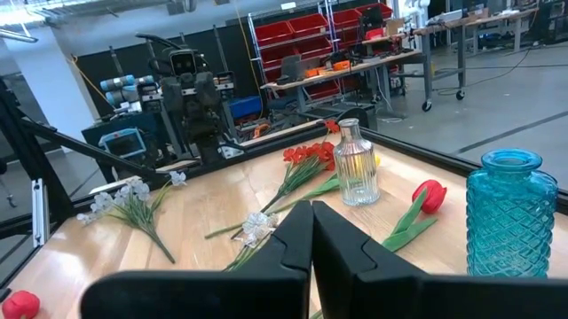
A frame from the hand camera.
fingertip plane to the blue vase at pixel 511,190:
8 cm
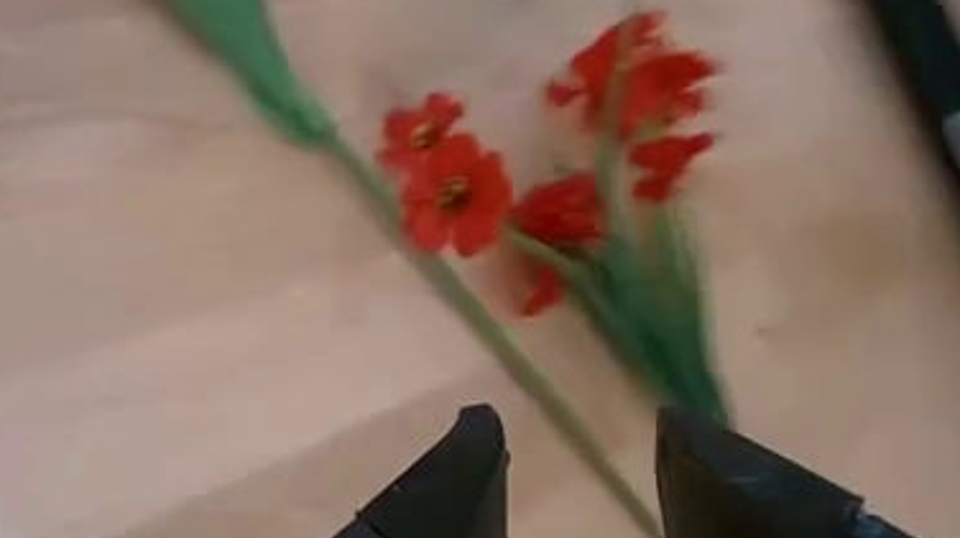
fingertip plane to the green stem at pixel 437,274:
17 cm
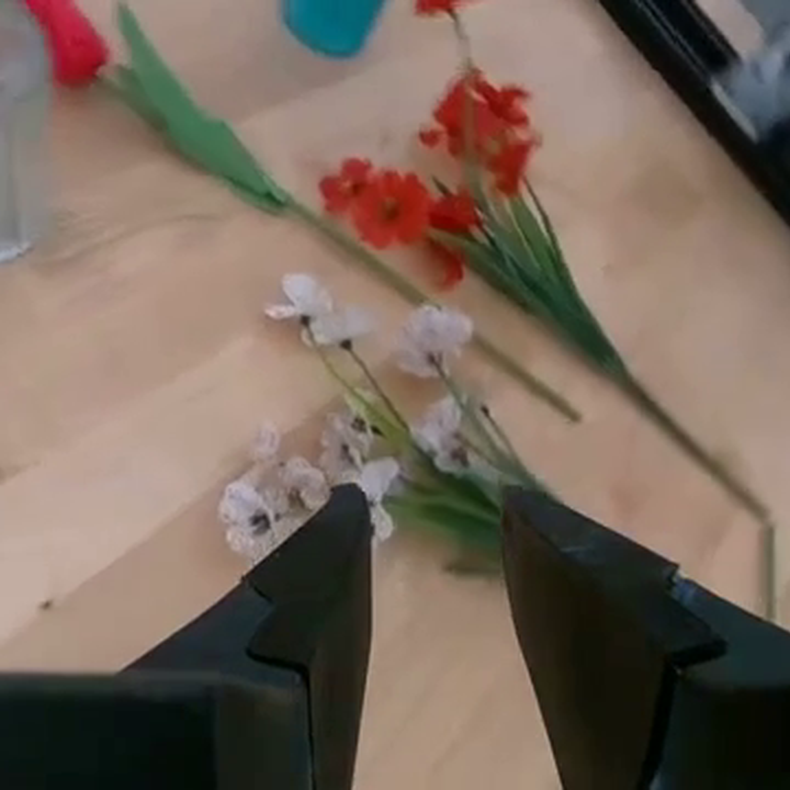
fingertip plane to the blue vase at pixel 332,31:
33 cm
